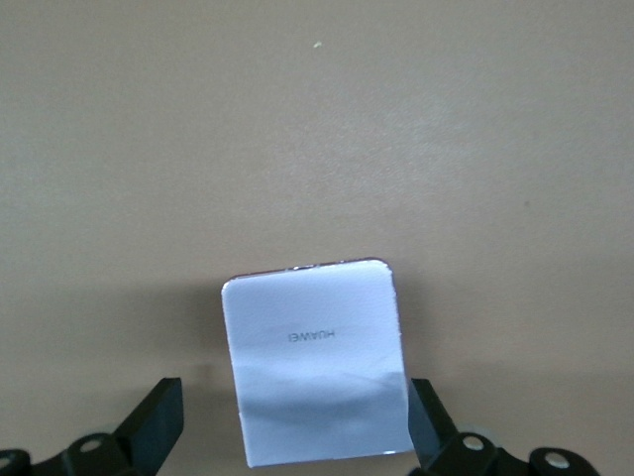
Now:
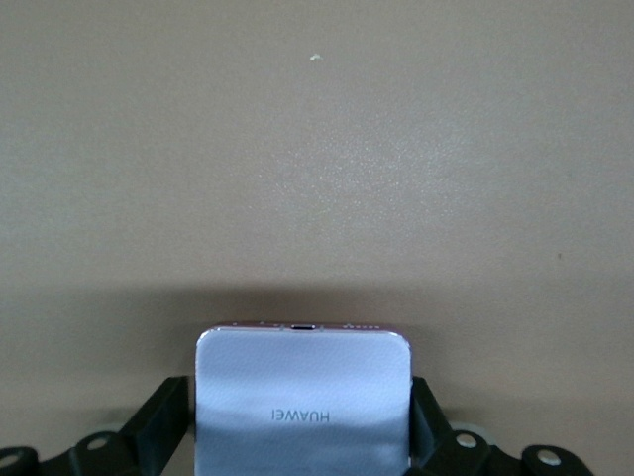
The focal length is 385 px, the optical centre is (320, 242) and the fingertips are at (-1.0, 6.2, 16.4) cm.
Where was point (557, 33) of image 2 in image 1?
[521, 15]
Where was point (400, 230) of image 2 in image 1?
[393, 187]
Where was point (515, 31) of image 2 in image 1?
[486, 14]
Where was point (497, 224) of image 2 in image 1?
[475, 178]
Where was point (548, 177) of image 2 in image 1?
[516, 137]
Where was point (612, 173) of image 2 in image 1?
[570, 132]
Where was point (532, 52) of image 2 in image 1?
[500, 32]
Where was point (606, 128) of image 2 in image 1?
[565, 94]
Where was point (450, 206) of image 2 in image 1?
[434, 165]
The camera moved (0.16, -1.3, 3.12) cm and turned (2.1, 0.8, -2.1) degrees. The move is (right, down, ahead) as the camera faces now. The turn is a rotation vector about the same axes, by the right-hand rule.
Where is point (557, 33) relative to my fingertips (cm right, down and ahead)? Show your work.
In image 1: (521, 15)
Lens distortion: small
Corrected for the turn = (521, 15) rotated by (-2.1, -0.8, 2.1) degrees = (518, 42)
Disparity in x = 518 - 557 = -39 px
Pixels from centre = 518 - 320 = 198 px
Depth = (focal length * move right - pixels from centre * move ahead) / disparity = (385 * 0.16 - 198 * 3.12) / (-39) = (61.6 - 617.76) / (-39) = -556.16 / (-39) = 14.3 cm
Right of the camera ~ 8.9 cm
Down from the camera ~ -7.9 cm
Offset = (right, down, depth) - fingertips = (8.9, -7.9, 14.3) - (-1.0, 6.2, 16.4) = (9.9, -14.1, -2.1) cm
Would the fingertips close on that exact spot? no
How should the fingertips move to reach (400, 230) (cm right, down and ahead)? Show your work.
In image 1: (393, 187)
Lens distortion: small
Corrected for the turn = (393, 187) rotated by (-2.1, -0.8, 2.1) degrees = (389, 204)
Disparity in y = 204 - 230 = -26 px
Pixels from centre = 204 - 242 = -38 px
Depth = (focal length * move down - pixels from centre * move ahead) / disparity = (385 * (-1.3) - (-38) * 3.12) / (-26) = (-500.5 - (-118.56)) / (-26) = -381.94 / (-26) = 14.7 cm
Right of the camera = (x - centre x) * depth / focal length = (400 - 320) * 14.7 / 385 = 3.1 cm
Down from the camera = (y - centre y) * depth / focal length = (230 - 242) * 14.7 / 385 = -0.5 cm
Offset = (right, down, depth) - fingertips = (3.1, -0.5, 14.7) - (-1.0, 6.2, 16.4) = (4.1, -6.7, -1.7) cm
Would the fingertips close on that exact spot? no
